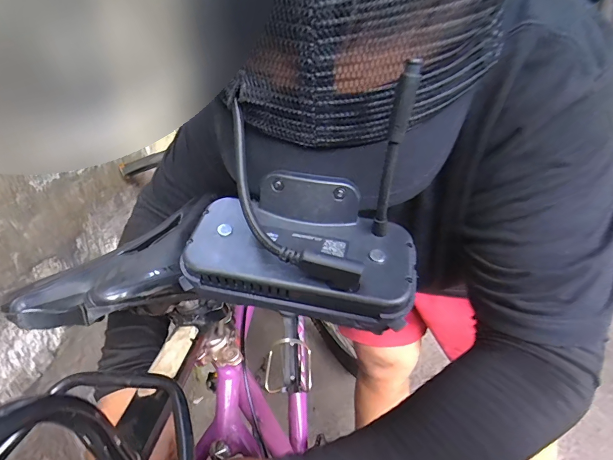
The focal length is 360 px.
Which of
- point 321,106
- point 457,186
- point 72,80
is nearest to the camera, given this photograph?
point 321,106

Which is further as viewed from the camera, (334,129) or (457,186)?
(457,186)

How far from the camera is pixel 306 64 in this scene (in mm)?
144

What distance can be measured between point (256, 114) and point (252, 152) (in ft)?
0.073

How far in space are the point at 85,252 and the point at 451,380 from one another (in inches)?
23.08

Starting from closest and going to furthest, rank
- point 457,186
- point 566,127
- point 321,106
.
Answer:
point 321,106
point 566,127
point 457,186

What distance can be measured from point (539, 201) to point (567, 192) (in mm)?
19

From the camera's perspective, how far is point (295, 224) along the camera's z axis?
0.176m

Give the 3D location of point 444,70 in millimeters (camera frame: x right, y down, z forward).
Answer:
(59, -68, 156)

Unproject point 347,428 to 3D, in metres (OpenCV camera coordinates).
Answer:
(0.122, 0.607, 1.109)

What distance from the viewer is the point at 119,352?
32.6 cm

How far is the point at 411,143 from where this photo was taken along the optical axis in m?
0.172

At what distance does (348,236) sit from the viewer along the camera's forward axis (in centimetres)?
17.1

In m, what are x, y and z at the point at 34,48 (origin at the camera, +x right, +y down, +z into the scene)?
(-0.425, -0.283, 0.547)

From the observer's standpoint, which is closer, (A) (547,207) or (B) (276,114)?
(B) (276,114)

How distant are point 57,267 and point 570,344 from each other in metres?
0.606

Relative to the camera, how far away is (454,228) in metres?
0.315

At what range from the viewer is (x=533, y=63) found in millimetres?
249

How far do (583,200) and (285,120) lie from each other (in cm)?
22.9

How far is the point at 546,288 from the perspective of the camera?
0.854 ft

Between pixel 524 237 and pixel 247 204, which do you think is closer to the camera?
pixel 247 204

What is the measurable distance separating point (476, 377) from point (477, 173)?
0.154m

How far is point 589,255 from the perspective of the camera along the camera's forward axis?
0.260 m
